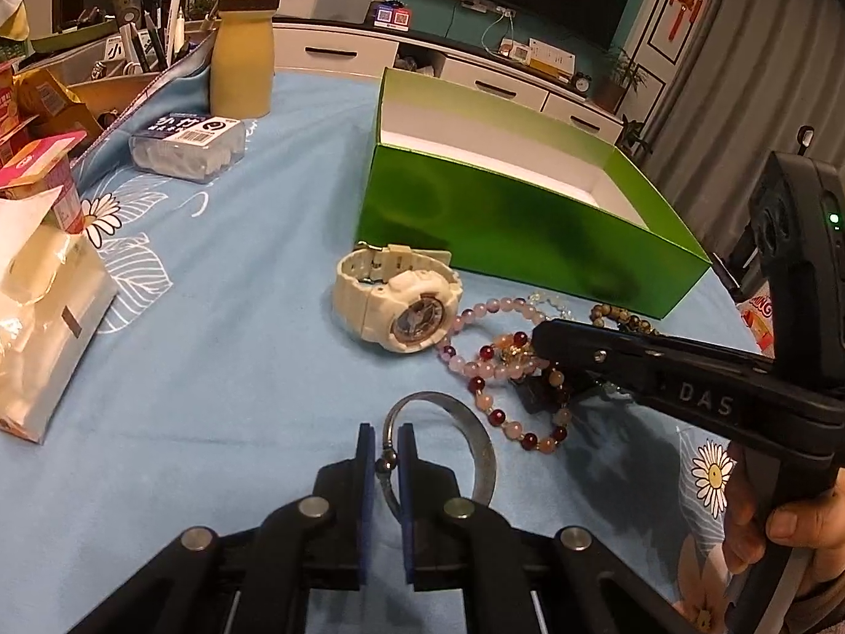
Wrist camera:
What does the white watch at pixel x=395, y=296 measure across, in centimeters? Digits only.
6.0

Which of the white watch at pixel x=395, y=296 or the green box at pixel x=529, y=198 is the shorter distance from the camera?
white watch

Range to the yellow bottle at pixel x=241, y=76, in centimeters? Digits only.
29.2

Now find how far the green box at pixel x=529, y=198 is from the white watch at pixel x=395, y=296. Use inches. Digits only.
4.0

